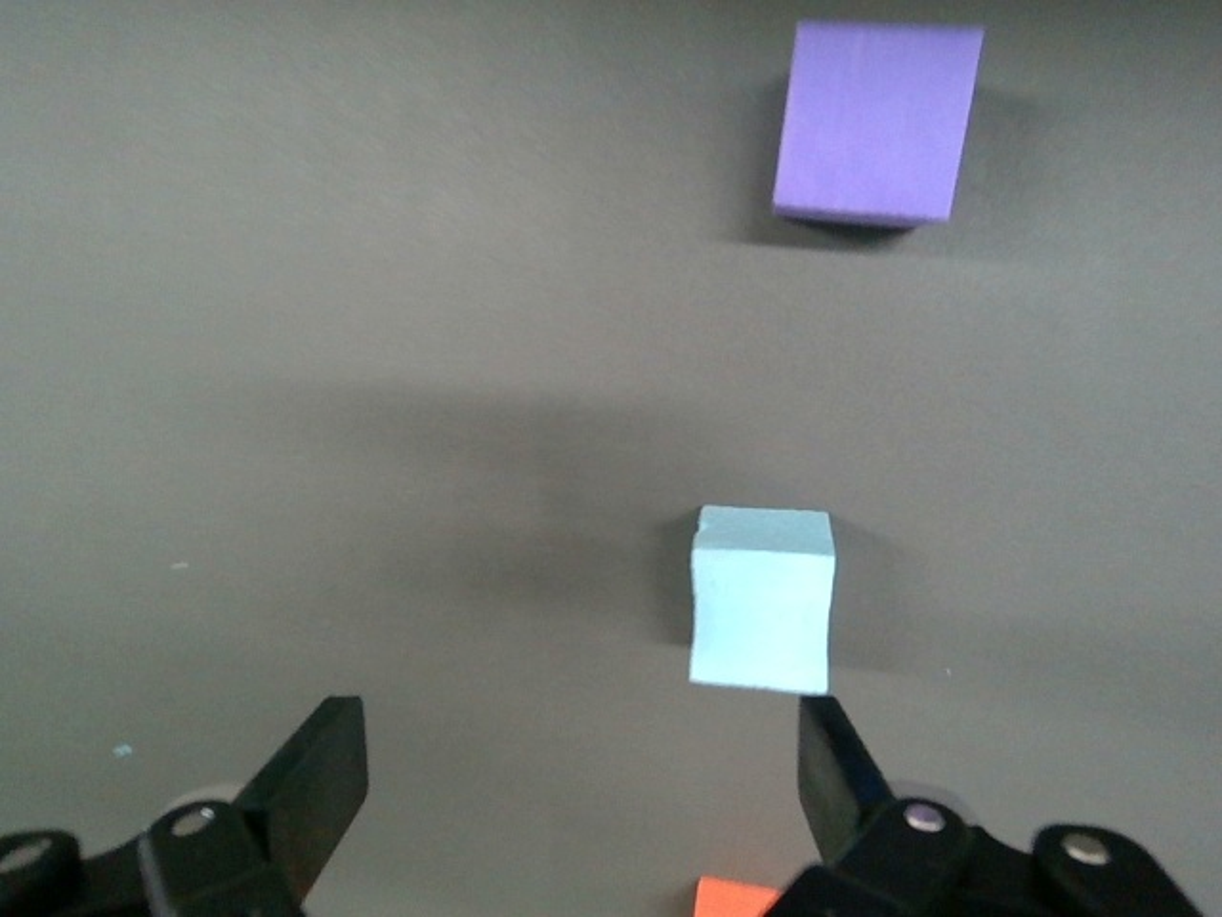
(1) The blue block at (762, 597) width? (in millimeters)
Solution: Maybe 55 mm.
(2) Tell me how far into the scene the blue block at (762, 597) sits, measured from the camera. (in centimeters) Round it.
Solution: About 30 cm from the camera.
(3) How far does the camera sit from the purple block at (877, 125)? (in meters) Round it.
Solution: Looks like 0.26 m.
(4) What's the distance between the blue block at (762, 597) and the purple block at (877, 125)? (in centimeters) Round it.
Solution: ~18 cm
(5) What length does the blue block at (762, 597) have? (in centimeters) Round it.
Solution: About 8 cm.
